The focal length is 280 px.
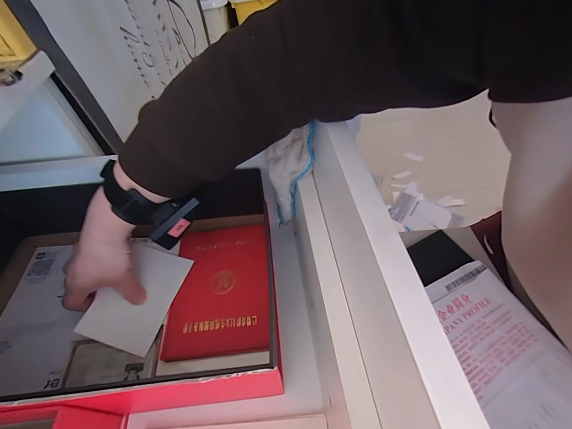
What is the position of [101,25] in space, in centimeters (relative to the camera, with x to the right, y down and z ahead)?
(-27.9, -28.6, 42.5)

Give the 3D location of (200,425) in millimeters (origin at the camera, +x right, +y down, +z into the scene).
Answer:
(-89, 218, 292)

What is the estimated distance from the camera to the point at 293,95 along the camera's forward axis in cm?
22.2

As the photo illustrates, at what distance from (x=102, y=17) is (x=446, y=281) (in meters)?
0.586

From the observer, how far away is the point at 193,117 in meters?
0.238

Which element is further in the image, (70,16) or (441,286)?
(70,16)

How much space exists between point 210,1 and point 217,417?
1.229 metres

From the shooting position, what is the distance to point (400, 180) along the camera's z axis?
100.0cm

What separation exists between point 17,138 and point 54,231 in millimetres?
135

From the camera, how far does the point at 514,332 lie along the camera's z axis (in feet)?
0.900

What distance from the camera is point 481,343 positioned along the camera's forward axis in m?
0.267

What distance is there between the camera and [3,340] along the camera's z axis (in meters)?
0.335

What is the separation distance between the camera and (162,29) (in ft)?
2.108

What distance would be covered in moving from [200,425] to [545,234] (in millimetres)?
353

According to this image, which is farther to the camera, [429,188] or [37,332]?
[429,188]

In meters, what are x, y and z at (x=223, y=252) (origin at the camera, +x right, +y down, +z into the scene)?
(-0.088, 0.053, 0.393)

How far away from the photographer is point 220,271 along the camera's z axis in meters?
0.375

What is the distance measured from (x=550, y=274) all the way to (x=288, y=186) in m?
0.236

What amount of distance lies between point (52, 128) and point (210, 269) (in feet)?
0.798

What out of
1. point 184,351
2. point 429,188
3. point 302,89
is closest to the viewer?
point 302,89

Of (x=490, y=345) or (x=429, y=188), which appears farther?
(x=429, y=188)

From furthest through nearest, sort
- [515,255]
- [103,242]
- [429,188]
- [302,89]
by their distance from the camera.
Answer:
[429,188], [103,242], [515,255], [302,89]

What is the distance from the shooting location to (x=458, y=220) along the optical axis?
0.877 m
